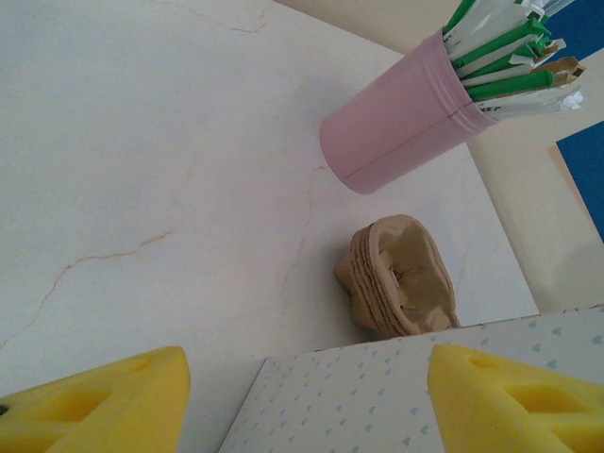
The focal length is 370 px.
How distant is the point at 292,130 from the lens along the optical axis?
390 mm

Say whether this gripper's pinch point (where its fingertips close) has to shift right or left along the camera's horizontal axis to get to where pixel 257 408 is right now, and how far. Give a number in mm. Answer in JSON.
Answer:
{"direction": "left", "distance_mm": 30}

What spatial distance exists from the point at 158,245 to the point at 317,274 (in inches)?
5.72

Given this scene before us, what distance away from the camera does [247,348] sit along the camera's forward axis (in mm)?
269

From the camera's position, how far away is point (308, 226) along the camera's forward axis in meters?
0.355

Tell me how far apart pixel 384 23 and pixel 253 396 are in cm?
58.5

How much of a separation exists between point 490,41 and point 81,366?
34.9cm

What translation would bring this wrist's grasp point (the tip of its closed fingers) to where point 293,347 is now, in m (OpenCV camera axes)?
(-0.009, 0.062, 0.201)

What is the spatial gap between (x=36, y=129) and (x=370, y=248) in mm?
242

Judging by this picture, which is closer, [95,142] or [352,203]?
[95,142]

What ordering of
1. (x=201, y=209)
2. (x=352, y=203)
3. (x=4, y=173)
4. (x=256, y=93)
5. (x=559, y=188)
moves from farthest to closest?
(x=559, y=188)
(x=352, y=203)
(x=256, y=93)
(x=201, y=209)
(x=4, y=173)

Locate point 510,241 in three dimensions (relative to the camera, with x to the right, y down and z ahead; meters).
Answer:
(0.408, 0.030, 0.725)

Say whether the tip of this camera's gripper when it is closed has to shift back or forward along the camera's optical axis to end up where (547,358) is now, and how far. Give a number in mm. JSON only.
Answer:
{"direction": "forward", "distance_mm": 44}

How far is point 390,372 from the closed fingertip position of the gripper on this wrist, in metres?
0.102

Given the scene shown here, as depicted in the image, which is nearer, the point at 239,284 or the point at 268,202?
the point at 239,284

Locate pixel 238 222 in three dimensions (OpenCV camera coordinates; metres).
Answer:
(-0.052, -0.003, 0.304)

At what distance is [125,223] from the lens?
0.801ft

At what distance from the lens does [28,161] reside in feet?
0.722

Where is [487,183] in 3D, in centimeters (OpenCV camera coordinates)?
(37.4, -8.6, 74.7)

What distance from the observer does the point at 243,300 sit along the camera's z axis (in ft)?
0.923

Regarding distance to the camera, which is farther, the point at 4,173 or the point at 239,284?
the point at 239,284

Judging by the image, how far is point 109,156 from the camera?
0.832ft

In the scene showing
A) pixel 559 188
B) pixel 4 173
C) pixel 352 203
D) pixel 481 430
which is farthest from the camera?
pixel 559 188

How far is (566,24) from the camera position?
63.6cm

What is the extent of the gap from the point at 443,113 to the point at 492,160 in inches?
19.28

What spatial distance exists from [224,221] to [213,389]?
123 millimetres

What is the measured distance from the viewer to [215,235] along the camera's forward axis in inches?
11.25
